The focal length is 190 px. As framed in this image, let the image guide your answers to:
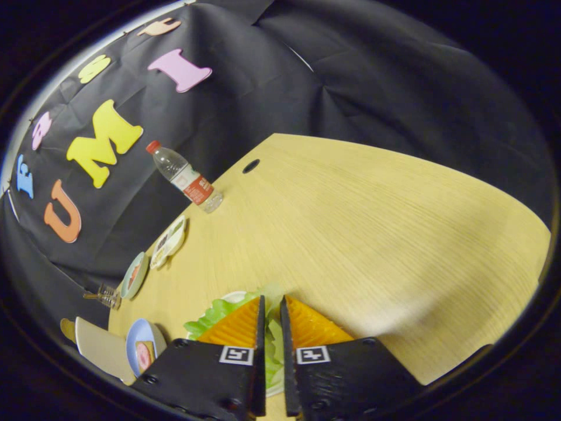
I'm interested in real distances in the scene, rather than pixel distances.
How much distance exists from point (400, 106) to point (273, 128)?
1.699ft

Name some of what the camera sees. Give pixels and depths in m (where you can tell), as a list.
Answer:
- white tray [234, 296]: 0.172 m
- wooden table [367, 234]: 0.156 m
- leafy greens [215, 314]
- water bottle [185, 177]

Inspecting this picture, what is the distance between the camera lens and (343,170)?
0.241 metres

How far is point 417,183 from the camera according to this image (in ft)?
0.499

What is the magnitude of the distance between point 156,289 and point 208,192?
30.5 cm

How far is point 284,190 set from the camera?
11.65 inches

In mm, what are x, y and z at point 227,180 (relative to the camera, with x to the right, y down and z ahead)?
(-156, -101, 529)

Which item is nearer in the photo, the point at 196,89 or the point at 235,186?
the point at 235,186

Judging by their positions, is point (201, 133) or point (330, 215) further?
point (201, 133)

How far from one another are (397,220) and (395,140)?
25.25 inches

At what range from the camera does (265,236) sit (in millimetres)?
244

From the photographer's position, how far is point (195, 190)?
1.296 ft

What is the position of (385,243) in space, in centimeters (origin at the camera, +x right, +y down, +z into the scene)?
(8.8, 3.1, 13.8)

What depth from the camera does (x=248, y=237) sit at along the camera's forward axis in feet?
0.872

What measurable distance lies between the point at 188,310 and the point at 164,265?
23.9cm

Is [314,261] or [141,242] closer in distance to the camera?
[314,261]

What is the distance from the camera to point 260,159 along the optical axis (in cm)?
48.0

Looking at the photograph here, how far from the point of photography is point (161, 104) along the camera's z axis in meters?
0.513
